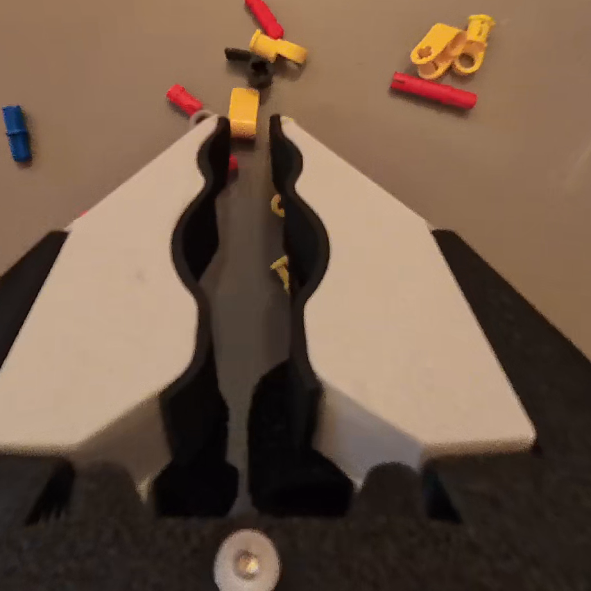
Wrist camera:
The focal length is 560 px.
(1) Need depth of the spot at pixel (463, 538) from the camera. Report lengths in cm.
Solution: 5.9 cm
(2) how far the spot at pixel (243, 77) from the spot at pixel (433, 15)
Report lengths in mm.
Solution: 58 mm
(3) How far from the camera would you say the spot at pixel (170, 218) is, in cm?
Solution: 9.6 cm
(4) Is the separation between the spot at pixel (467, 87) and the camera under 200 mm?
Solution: Yes
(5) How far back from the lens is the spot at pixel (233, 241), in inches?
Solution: 6.2 in
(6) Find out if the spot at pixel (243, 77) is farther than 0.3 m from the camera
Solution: No
